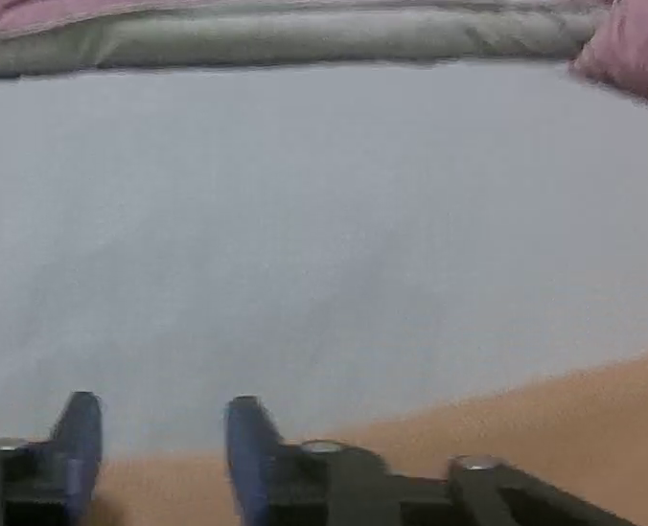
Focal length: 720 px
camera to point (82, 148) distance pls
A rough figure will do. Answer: about 58 cm
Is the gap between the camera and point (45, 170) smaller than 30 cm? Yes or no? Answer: no
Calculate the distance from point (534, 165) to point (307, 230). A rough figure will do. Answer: about 24 cm
